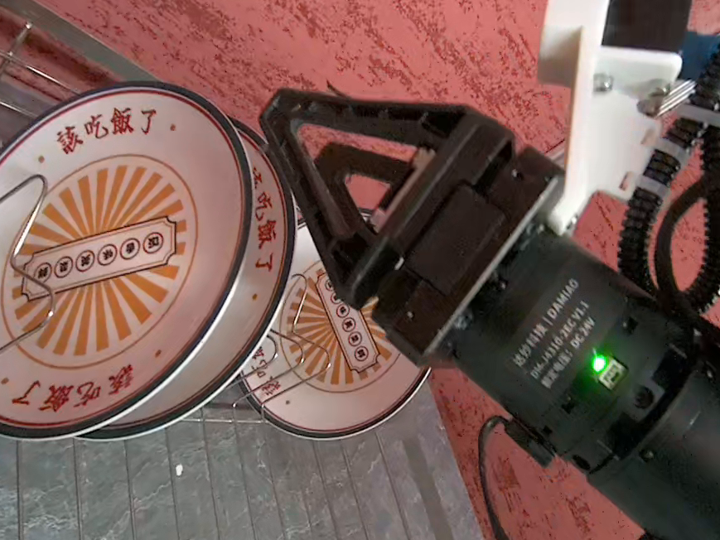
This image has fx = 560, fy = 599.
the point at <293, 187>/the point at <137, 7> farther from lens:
point at <137, 7>
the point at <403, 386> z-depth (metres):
0.407
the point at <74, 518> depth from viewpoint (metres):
0.308
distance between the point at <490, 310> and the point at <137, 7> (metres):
0.403
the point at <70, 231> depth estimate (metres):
0.297
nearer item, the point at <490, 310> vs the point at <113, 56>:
point at <490, 310>
